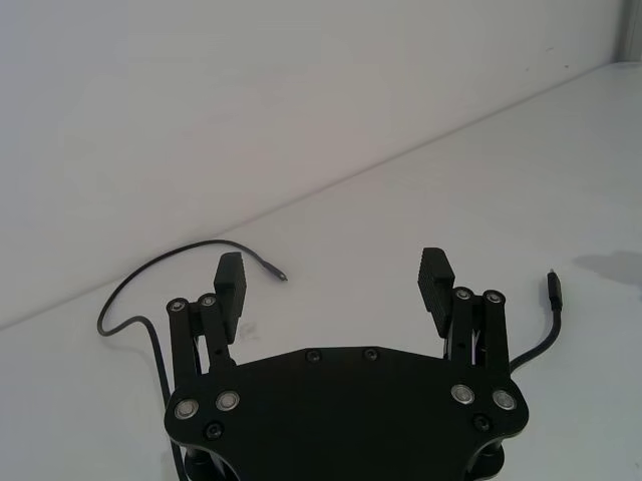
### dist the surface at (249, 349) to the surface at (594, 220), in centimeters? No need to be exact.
about 35 centimeters

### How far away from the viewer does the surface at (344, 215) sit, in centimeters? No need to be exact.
about 51 centimeters

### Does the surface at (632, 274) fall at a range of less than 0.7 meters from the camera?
yes

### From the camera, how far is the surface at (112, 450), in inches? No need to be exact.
about 12 inches

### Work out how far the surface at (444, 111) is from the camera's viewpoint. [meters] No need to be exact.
about 0.62 meters

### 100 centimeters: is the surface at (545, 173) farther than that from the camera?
no

